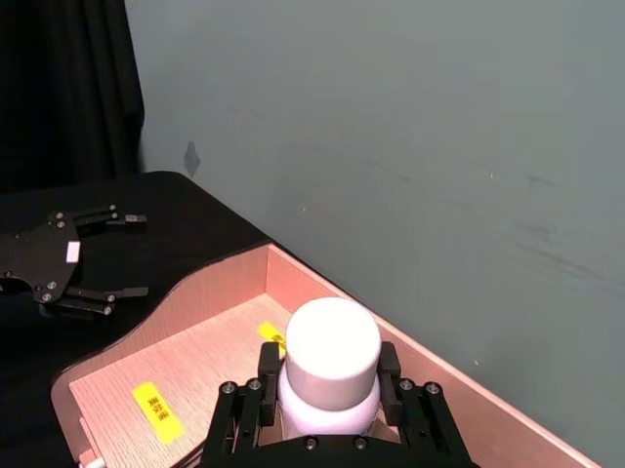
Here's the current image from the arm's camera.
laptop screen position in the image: Not found.
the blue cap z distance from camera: Blue cap not found.
